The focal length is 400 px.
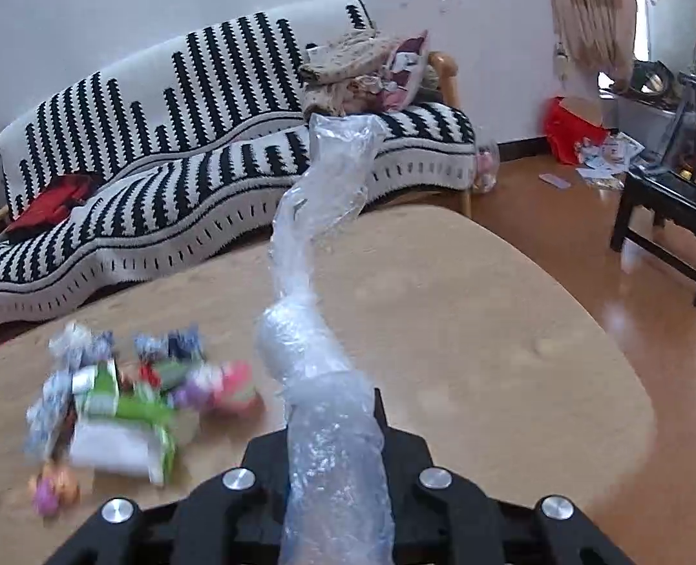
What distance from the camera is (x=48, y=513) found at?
0.26 m

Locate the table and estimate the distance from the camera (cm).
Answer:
[495,337], 36.2 cm

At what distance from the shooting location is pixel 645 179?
1.00 m

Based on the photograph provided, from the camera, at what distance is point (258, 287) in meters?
0.52

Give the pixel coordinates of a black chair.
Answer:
[690,195]

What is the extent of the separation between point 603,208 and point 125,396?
5.744 feet

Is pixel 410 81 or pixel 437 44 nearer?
pixel 410 81

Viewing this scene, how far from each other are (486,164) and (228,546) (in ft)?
5.75

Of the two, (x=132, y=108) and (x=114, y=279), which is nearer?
(x=114, y=279)

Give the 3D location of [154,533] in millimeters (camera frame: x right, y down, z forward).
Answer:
(-40, 52, 63)

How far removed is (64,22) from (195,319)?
1.59 metres

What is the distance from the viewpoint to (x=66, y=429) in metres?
0.35

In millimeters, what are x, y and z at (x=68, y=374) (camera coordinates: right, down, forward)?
(-323, 101, 367)

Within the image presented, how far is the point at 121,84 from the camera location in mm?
1200

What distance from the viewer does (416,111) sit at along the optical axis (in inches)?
40.18

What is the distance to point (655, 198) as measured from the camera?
3.245 feet

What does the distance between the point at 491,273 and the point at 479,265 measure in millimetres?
21

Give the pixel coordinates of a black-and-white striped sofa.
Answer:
(218,143)

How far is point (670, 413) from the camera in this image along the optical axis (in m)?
0.64

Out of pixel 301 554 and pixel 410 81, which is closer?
pixel 301 554
